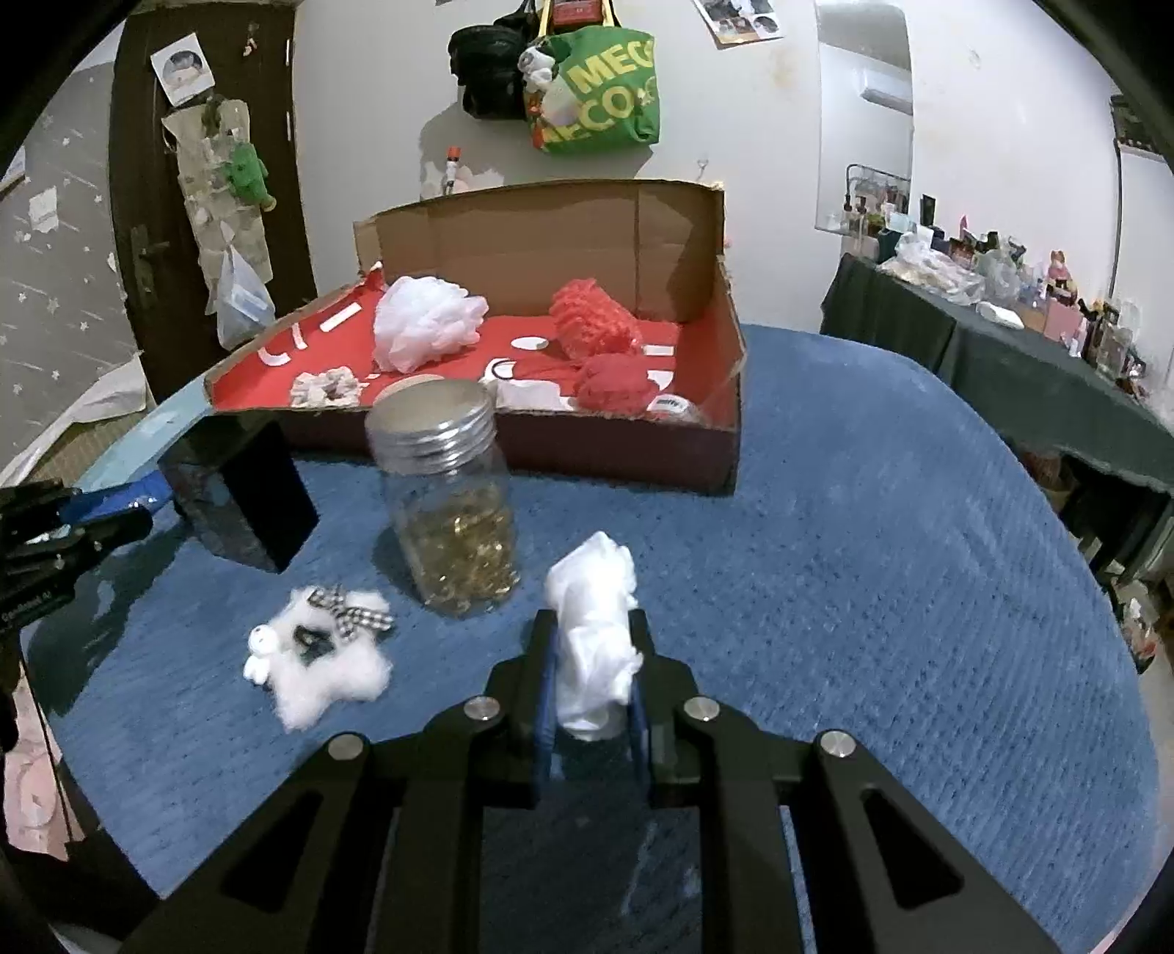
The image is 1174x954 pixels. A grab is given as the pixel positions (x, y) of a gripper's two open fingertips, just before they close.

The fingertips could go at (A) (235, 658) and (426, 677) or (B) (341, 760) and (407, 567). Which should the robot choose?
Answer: A

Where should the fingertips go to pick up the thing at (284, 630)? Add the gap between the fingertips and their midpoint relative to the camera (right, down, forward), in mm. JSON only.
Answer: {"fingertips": [[246, 649], [416, 675]], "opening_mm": 82, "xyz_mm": [-98, 56, 136]}

